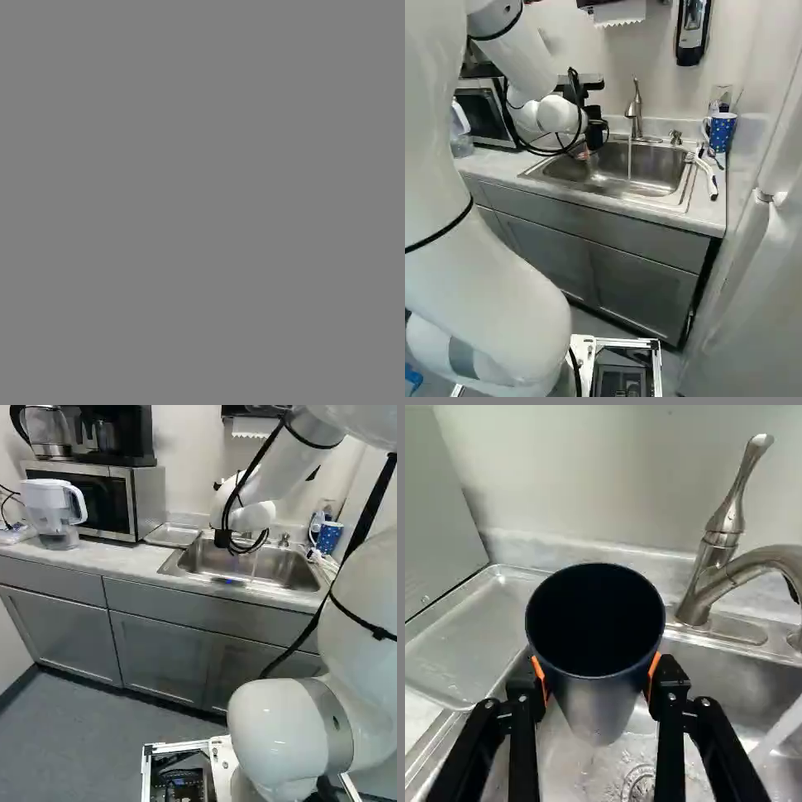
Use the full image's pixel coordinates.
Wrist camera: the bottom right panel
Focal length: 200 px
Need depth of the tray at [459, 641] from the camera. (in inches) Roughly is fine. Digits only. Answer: 13
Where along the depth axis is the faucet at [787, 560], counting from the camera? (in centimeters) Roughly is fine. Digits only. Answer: 16
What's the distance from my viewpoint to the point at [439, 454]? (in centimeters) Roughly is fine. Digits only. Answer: 34
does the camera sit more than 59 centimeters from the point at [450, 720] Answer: nope
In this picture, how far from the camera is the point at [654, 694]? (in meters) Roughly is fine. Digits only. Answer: 0.13
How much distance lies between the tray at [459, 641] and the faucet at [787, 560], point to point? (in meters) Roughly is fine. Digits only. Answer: 0.45
